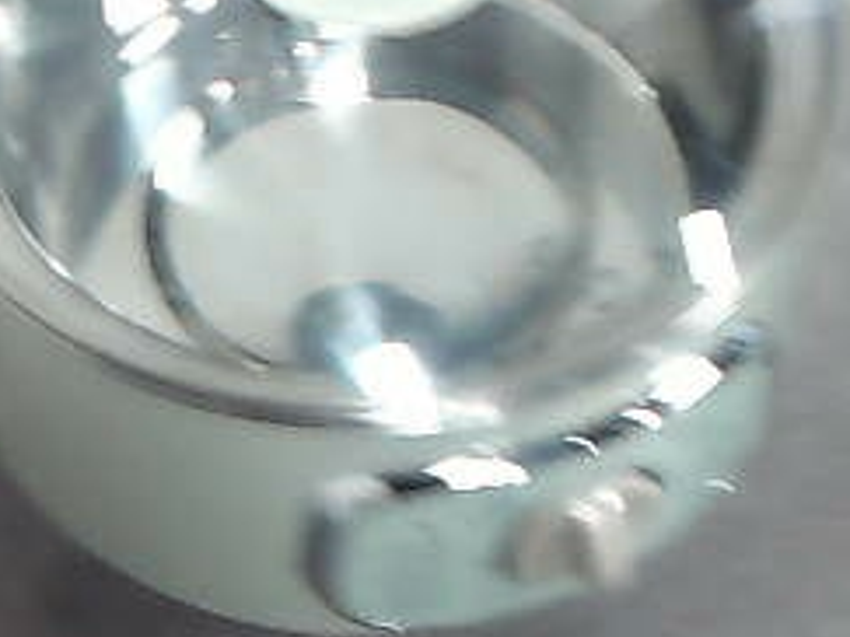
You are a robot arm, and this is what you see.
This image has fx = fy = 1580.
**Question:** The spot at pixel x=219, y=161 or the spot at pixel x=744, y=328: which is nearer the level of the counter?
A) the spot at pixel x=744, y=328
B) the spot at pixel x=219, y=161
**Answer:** B

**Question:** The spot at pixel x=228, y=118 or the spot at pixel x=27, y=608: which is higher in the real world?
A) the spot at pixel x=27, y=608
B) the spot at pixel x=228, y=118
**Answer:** B

